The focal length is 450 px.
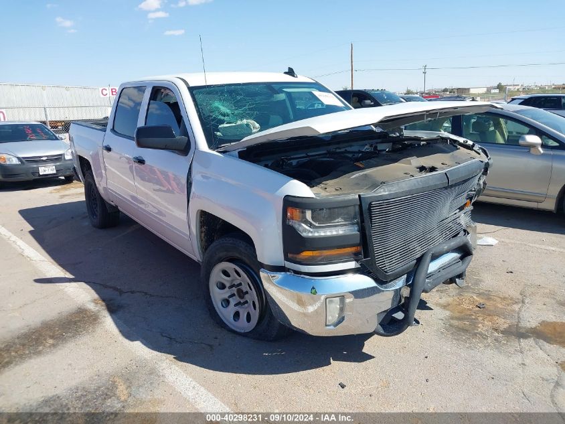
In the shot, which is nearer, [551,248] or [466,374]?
[466,374]

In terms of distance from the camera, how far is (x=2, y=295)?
450 cm

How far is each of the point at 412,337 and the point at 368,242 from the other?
3.84ft

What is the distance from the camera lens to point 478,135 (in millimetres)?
6634

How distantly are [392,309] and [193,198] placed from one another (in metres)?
1.72

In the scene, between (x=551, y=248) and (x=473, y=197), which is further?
(x=551, y=248)

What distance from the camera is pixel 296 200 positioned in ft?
8.66

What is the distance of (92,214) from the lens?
6.75 m

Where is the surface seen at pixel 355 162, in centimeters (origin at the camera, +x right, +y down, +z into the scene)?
(53, -36, 326)

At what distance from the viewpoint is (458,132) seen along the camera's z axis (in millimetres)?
6713

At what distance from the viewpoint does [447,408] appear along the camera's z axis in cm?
269

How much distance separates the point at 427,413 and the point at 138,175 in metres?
3.35

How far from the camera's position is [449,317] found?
3.73m

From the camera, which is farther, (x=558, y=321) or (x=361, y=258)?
(x=558, y=321)

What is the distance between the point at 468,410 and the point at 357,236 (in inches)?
48.3

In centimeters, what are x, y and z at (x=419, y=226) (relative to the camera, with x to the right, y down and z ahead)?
(93, 10, 304)

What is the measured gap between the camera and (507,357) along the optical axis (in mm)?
3167

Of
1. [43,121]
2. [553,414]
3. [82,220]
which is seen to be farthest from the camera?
[43,121]

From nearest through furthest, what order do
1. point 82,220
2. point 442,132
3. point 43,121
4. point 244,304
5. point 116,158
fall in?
point 244,304
point 442,132
point 116,158
point 82,220
point 43,121

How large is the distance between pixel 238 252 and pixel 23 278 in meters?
3.10

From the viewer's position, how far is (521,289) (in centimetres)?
418

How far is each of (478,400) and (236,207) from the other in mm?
1951

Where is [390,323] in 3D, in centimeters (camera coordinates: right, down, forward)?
(72, 74, 298)
